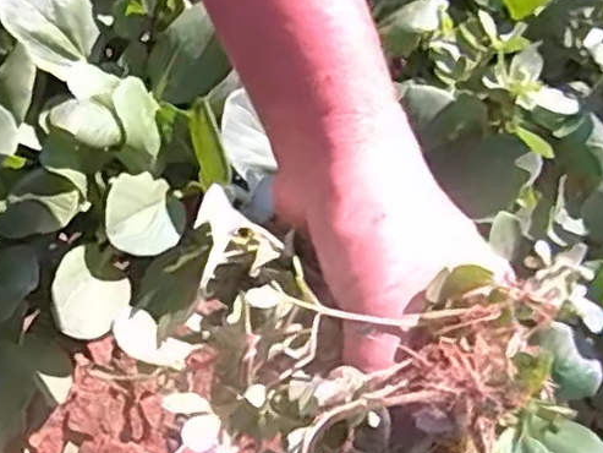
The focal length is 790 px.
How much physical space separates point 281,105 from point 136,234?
0.620 feet

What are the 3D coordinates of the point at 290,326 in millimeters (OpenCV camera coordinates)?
(-4, 36, 285)

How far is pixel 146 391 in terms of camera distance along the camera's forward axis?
1.614 feet

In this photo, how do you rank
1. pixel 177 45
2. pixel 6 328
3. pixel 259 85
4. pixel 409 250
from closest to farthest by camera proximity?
pixel 409 250 < pixel 259 85 < pixel 6 328 < pixel 177 45

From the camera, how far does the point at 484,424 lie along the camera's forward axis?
0.261m

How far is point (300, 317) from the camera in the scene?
286 millimetres

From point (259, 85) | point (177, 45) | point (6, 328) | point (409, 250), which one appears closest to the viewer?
point (409, 250)

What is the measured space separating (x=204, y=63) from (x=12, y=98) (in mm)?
116

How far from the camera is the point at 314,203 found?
0.947ft

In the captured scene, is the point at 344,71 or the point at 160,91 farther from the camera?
the point at 160,91

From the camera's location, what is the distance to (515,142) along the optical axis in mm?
462

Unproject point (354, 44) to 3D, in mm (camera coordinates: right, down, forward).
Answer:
(17, -63, 284)

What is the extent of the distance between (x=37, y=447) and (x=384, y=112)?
33.9 centimetres

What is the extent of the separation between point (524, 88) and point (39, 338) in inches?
11.87

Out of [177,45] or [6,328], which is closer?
[6,328]

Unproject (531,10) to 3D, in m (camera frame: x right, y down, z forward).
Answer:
(0.141, -0.133, 0.522)

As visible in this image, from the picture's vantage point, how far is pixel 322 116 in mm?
283

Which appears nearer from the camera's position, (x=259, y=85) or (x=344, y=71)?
(x=344, y=71)

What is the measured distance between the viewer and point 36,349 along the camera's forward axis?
0.424 m

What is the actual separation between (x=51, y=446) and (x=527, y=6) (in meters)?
0.410

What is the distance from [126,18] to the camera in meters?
0.490

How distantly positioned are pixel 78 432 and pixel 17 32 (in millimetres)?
250

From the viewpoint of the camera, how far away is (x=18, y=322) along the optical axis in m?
0.423
